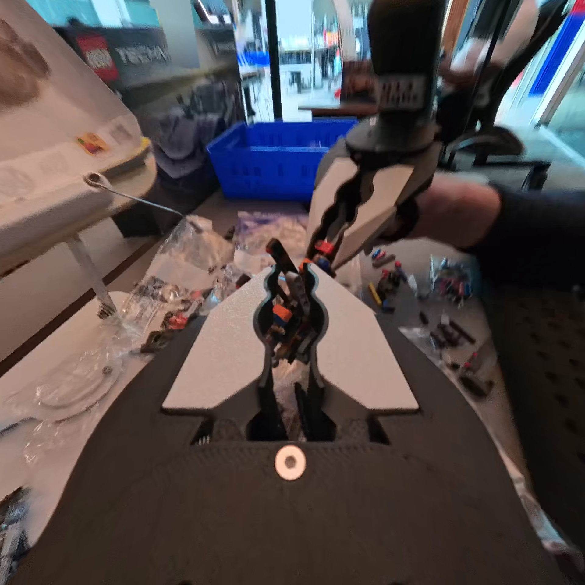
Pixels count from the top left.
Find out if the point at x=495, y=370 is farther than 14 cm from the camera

Yes

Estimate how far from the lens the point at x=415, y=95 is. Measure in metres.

The camera is 0.195 m from the point at x=415, y=95.

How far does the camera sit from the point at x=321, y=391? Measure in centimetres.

About 7.0 cm.

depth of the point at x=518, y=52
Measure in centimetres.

That's 125.6 cm.

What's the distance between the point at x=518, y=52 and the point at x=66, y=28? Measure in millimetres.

I get 1957 mm.

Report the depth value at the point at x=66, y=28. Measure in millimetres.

About 265 mm.

